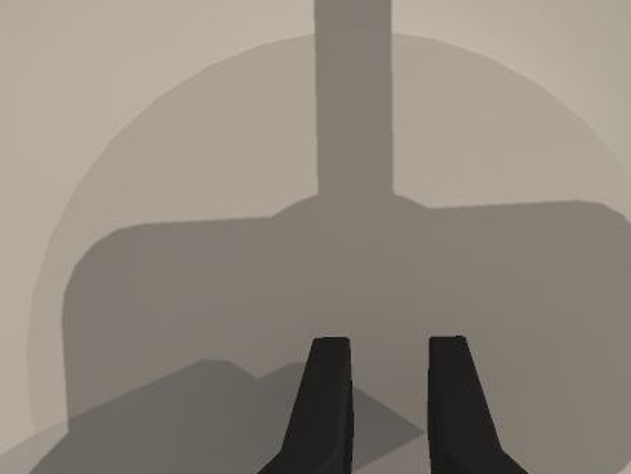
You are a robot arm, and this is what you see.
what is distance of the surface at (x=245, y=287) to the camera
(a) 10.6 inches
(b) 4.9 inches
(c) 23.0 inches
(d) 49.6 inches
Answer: b
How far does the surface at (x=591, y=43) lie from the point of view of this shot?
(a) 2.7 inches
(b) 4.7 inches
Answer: b
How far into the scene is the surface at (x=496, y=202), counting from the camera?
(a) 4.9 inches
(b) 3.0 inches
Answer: a
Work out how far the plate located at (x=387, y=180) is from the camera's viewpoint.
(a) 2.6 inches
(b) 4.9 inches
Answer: b
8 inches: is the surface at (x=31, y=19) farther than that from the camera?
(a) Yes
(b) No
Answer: b
